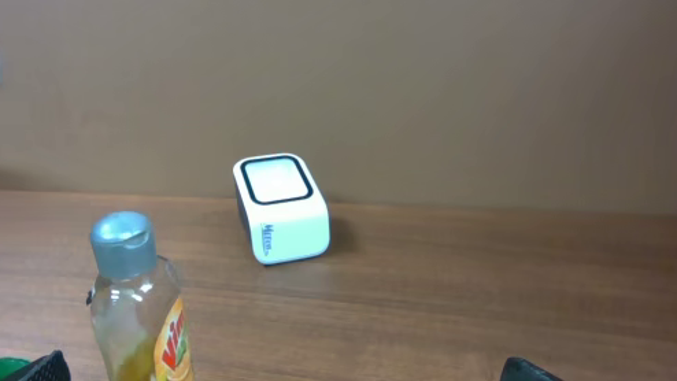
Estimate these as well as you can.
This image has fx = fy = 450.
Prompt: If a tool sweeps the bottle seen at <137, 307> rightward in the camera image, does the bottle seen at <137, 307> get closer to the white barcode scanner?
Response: Yes

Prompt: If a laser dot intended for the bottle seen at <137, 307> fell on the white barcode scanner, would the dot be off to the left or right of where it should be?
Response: Right

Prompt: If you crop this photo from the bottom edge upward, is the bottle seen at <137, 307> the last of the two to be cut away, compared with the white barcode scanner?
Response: No

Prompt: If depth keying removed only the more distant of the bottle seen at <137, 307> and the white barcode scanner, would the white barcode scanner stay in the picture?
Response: No

